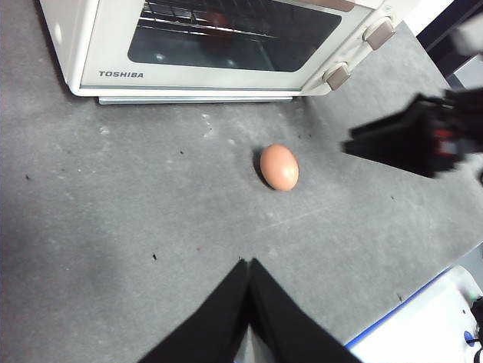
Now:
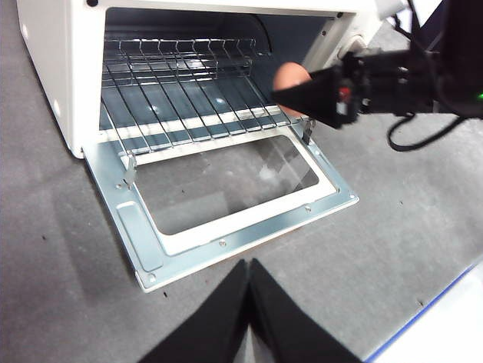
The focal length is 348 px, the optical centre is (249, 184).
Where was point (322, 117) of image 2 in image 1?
moved
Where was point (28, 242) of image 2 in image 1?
[9, 180]
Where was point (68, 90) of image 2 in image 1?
[80, 14]
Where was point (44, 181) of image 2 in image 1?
[32, 114]
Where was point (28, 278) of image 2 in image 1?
[6, 219]
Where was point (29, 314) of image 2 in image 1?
[4, 260]
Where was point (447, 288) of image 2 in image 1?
[424, 287]
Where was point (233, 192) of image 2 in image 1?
[232, 162]
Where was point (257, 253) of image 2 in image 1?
[251, 228]
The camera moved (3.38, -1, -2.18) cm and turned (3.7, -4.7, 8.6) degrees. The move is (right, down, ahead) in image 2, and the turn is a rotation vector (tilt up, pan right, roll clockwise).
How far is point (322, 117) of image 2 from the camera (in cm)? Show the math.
Match in image 1: it moved, so can't triangulate
Depth by eye ≈ 36.2 cm
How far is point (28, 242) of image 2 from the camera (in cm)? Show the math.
Match in image 1: (9, 180)
Lens distortion: small
With the camera's turn undone = (9, 180) rotated by (-3.7, 4.7, -8.6) degrees = (52, 234)
Shift in x = 52 - 28 = 24 px
Pixels from centre = 52 - 249 = -197 px
Depth = (focal length × move right - pixels from centre × move ahead) / shift = (348 × 3.38 - (-197) × (-2.18)) / 24 = (1176.24 - 429.46) / 24 = 746.78 / 24 = 31.1 cm
